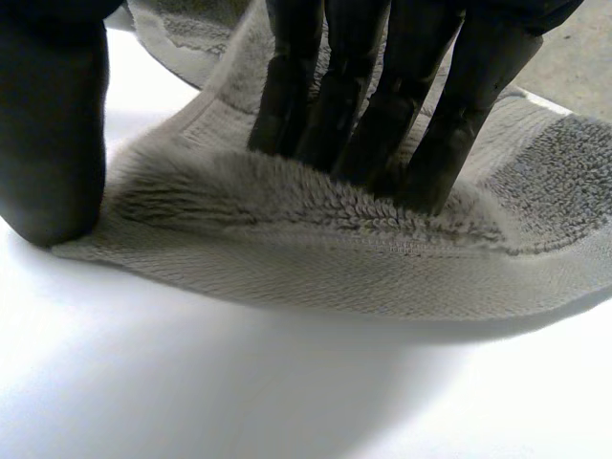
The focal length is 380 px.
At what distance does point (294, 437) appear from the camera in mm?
99

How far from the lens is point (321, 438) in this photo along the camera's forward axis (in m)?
0.100

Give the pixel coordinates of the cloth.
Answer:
(335, 259)

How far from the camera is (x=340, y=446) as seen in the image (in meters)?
0.100
